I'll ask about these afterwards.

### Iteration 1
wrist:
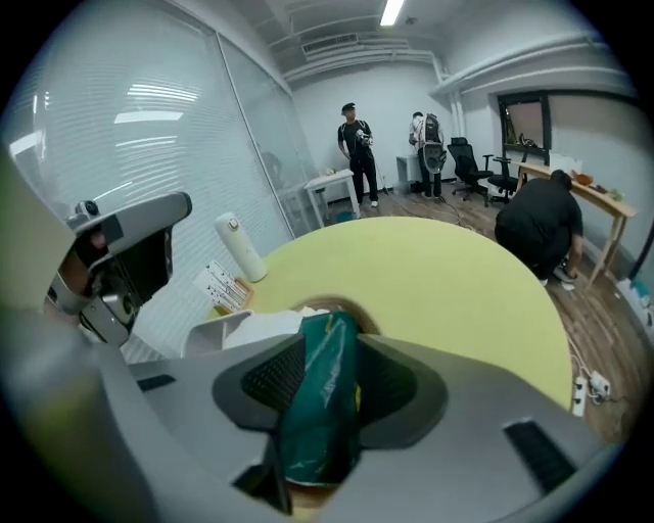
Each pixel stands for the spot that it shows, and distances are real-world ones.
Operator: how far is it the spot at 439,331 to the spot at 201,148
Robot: My estimate is 0.99 meters.
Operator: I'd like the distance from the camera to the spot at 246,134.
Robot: It's roughly 0.79 meters from the lens.
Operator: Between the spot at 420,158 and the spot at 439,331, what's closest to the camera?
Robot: The spot at 439,331 is closer.

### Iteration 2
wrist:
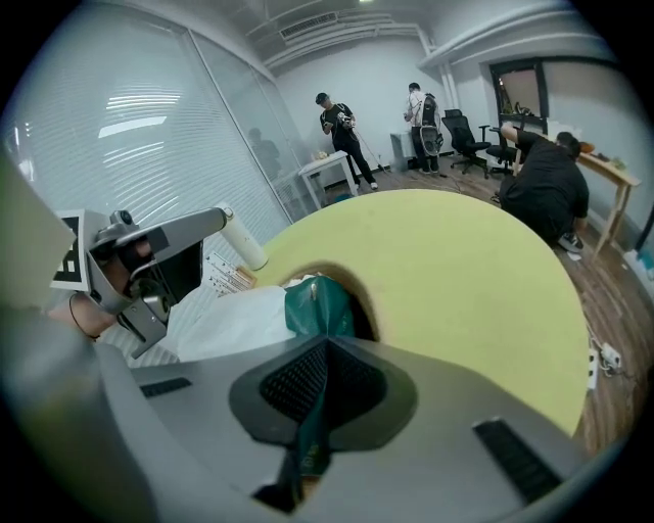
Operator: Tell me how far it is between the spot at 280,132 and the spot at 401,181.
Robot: I get 1.90 meters.
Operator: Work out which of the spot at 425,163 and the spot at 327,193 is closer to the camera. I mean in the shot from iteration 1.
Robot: The closer one is the spot at 425,163.

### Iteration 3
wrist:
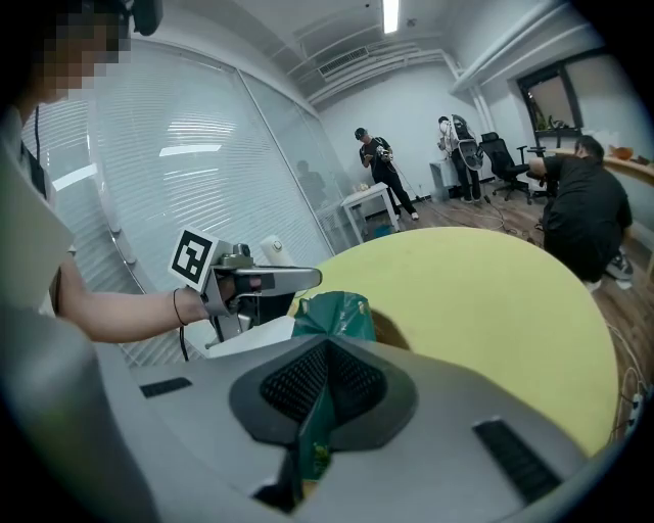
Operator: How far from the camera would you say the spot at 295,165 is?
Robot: The camera is 1.15 meters from the spot at 295,165.
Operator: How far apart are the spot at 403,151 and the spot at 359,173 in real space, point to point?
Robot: 0.95 meters
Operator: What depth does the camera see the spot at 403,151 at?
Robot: 2.39 meters from the camera.

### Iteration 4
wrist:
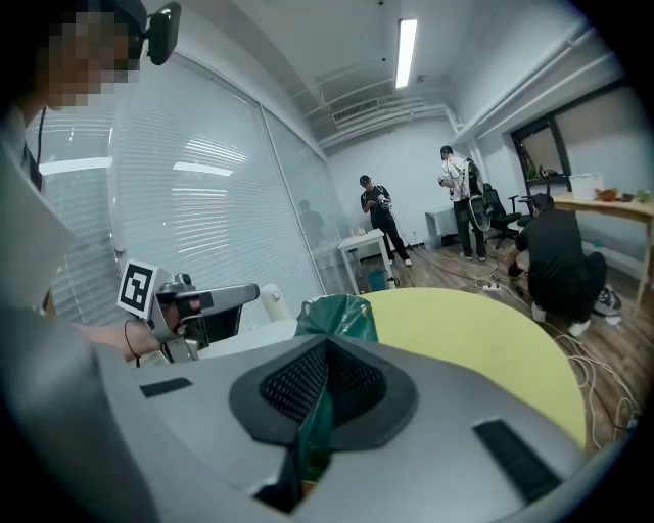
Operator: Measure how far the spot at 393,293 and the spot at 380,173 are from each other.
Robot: Best guess: 3.04 meters.
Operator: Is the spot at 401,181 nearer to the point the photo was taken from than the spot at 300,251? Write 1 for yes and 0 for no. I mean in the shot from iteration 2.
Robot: 0
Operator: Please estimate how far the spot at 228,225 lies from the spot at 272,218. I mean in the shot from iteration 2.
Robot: About 0.71 meters.
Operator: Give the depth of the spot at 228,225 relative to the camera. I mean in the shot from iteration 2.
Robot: Maybe 0.34 meters.
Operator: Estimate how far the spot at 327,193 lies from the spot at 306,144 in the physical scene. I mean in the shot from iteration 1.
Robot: Best guess: 1.10 meters.
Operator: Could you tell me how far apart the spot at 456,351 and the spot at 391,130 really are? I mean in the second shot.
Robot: It's about 3.51 meters.
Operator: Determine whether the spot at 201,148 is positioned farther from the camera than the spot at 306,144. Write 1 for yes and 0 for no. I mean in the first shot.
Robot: 0
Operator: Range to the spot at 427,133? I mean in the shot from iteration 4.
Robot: Estimated at 2.24 meters.
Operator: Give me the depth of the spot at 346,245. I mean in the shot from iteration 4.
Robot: I'd say 1.89 meters.
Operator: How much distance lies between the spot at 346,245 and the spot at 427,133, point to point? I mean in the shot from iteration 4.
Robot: My estimate is 2.97 meters.
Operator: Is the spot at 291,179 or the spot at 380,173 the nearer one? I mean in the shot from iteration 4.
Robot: The spot at 291,179 is closest.
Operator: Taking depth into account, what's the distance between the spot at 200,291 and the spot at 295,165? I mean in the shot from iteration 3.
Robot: Approximately 1.30 meters.
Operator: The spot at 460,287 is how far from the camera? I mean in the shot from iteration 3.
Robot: 0.24 meters from the camera.
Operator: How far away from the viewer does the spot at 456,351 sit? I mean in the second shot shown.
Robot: Estimated at 0.13 meters.
